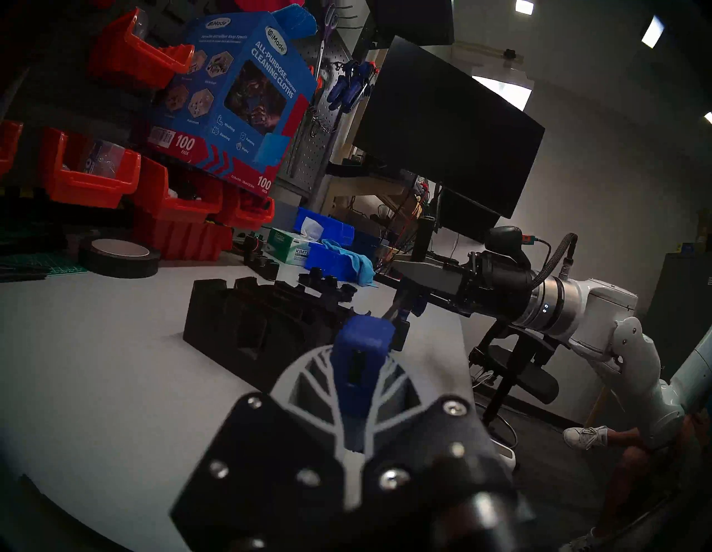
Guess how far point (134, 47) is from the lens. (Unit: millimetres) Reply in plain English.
From the lens, point (134, 47) is about 219 mm away.

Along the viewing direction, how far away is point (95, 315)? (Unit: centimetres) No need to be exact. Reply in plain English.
The z-distance from the camera to point (95, 315) is 21 cm.

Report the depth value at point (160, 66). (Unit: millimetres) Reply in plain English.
Point (160, 66) is at a depth of 264 mm.

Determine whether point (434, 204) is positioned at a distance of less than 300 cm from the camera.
Yes.

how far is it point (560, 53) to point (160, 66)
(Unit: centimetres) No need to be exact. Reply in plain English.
The direct distance between point (560, 53) and point (160, 66) works out to 293 cm.

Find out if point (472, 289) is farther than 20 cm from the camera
Yes.

